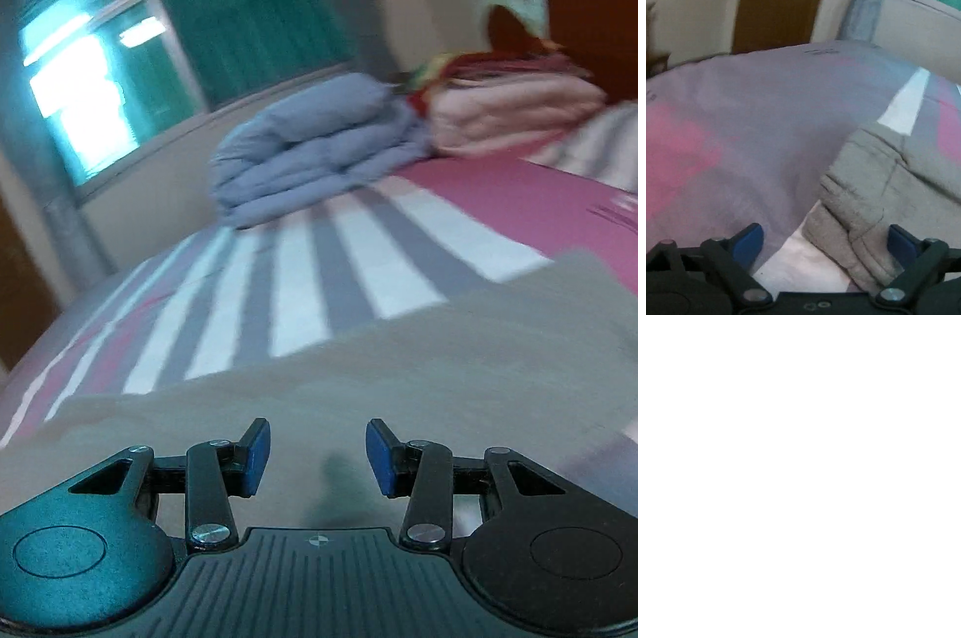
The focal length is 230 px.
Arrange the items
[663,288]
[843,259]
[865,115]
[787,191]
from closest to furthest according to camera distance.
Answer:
[663,288] < [843,259] < [787,191] < [865,115]

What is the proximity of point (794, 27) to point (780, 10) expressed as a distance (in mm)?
172

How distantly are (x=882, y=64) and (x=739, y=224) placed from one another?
0.684 m

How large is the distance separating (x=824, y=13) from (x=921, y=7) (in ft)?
2.020

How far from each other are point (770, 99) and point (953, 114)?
41.0 cm

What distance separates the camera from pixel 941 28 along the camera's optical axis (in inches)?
44.25

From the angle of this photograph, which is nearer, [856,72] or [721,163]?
[721,163]

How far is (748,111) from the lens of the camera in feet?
0.914

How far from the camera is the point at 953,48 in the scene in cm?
115.1

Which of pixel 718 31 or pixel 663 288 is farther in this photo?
pixel 718 31

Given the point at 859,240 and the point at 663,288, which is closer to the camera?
the point at 663,288

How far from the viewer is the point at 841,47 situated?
739 millimetres

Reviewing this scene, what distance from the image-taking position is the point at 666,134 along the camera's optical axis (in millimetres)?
215

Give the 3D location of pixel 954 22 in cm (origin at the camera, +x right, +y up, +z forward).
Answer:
(89.3, 87.8, 107.2)

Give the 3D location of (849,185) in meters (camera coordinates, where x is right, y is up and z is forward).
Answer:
(0.029, -0.018, 0.147)

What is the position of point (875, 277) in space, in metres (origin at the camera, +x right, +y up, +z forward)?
(0.039, -0.068, 0.117)

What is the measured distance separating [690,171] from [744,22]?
5.805 ft

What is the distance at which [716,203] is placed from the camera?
0.161m

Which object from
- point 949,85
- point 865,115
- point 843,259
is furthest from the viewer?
point 949,85

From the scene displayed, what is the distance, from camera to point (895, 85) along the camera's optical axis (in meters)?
0.505

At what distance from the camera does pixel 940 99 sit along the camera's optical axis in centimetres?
52.6

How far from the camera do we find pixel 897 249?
0.113 m

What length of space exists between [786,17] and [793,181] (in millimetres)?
1590
